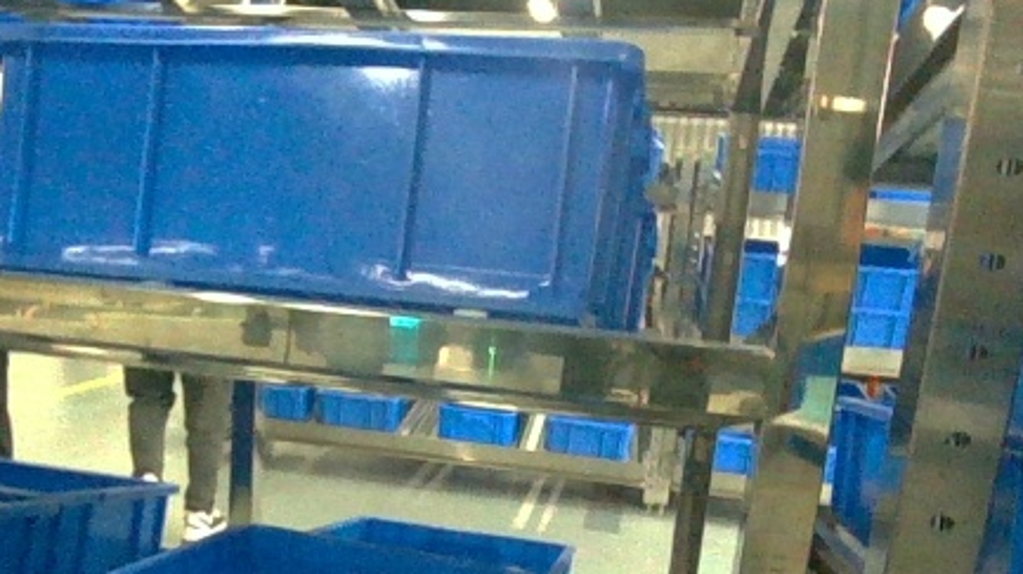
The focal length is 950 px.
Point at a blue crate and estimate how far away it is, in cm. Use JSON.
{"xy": [483, 197], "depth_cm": 62.2}
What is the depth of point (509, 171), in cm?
61.7
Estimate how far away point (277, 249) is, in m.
0.66
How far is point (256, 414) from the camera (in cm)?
142.4
